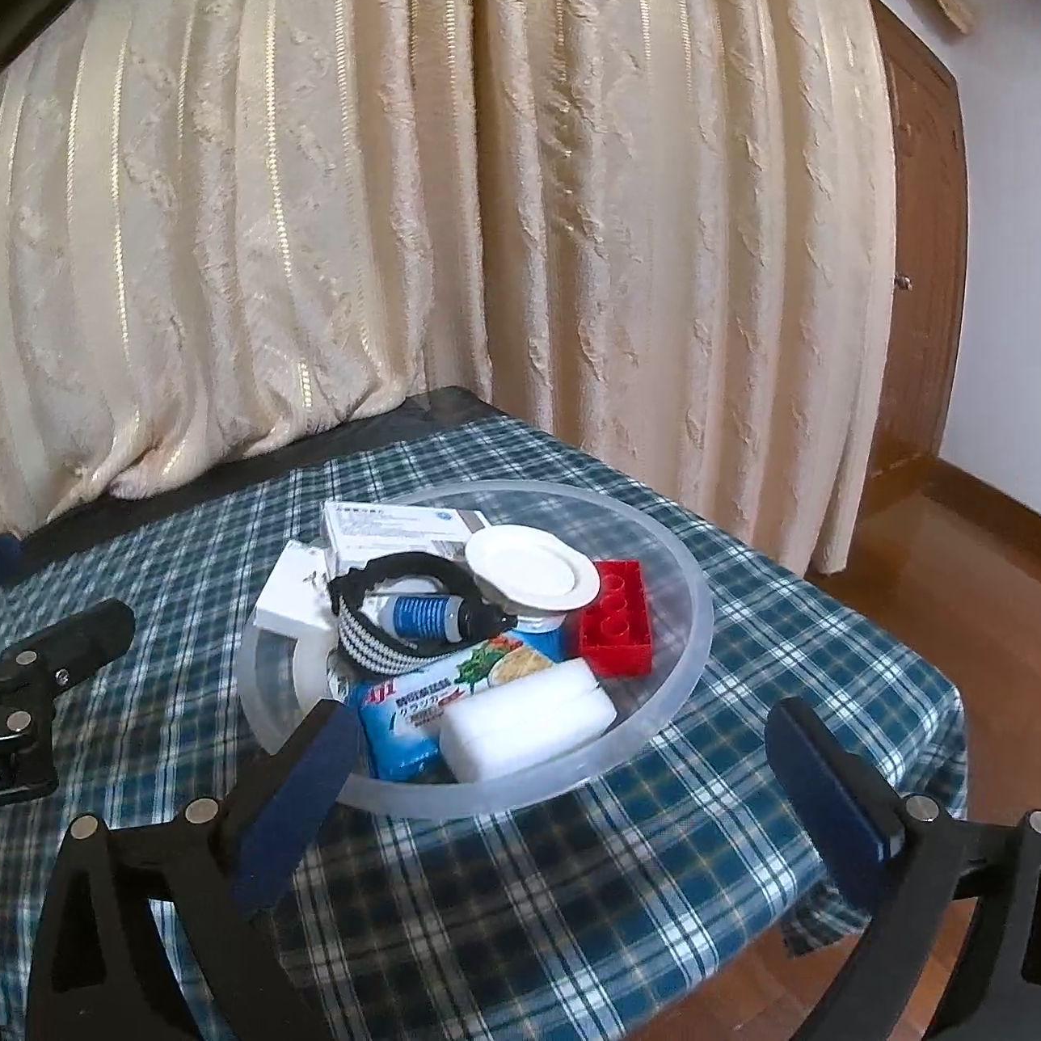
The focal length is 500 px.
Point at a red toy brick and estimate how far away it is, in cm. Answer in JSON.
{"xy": [616, 630], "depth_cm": 22.3}
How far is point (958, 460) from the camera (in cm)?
170.8
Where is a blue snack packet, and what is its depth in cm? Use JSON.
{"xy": [415, 718], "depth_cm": 17.9}
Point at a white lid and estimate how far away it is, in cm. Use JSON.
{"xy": [533, 575], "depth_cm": 23.1}
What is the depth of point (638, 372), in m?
0.824
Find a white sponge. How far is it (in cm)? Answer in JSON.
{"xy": [528, 718], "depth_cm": 15.0}
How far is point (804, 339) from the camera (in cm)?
90.1
